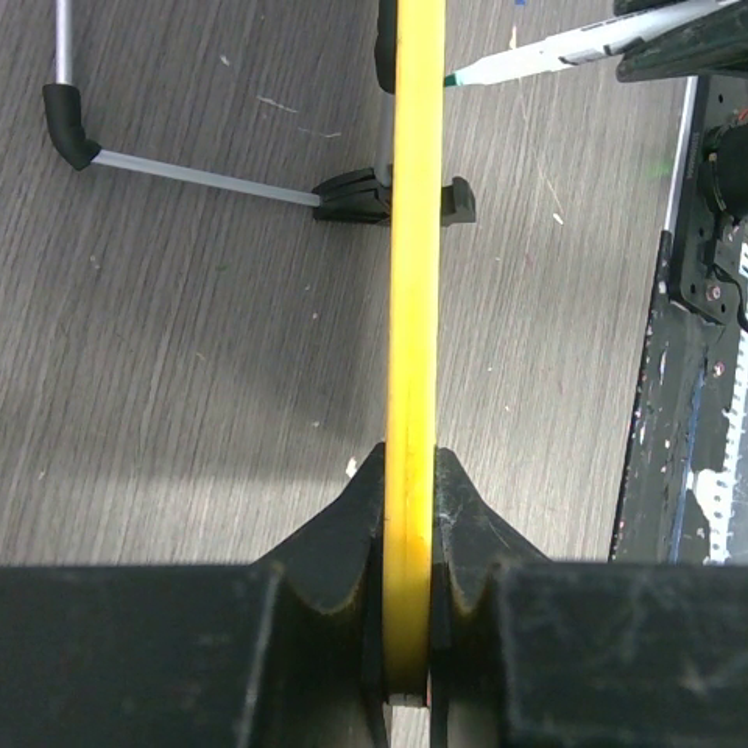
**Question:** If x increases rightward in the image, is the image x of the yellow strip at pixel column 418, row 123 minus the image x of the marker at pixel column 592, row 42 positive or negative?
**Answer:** Negative

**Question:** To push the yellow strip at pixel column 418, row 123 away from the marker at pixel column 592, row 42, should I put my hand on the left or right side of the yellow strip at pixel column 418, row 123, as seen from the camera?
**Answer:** Right

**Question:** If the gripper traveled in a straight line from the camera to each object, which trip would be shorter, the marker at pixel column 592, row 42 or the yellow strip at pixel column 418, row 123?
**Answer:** The yellow strip

